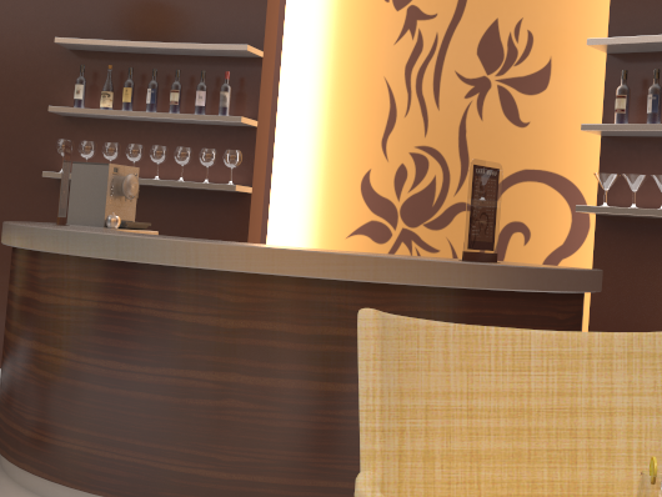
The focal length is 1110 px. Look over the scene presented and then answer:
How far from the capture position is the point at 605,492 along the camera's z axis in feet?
8.31

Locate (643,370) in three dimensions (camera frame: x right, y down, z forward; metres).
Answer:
(0.70, 0.27, 2.51)

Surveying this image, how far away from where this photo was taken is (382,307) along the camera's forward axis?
4189mm

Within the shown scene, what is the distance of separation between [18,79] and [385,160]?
2511mm

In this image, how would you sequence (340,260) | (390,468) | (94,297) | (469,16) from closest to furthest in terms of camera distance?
1. (390,468)
2. (340,260)
3. (94,297)
4. (469,16)

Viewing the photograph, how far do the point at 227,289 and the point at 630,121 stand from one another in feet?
8.83

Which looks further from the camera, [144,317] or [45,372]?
[45,372]

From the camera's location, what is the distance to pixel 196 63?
23.3 feet

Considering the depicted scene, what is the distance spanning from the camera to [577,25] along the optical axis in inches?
266

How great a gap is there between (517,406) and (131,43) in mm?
4937

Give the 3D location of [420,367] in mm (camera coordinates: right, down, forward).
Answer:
(203, 270, 2552)

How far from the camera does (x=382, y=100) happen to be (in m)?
7.42

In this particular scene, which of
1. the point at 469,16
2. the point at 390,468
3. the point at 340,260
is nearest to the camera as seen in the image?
the point at 390,468

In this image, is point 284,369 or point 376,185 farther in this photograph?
point 376,185

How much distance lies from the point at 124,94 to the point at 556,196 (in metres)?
2.81

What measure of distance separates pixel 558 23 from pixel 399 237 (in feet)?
5.65

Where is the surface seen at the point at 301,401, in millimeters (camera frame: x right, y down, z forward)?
(-109, 565, 4155)

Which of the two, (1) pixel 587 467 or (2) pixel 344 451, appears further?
(2) pixel 344 451

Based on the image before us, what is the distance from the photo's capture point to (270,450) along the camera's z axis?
416cm

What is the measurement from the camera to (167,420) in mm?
4223

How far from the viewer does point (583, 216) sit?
673 cm

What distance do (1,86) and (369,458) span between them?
5.60 m

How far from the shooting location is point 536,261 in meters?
6.87
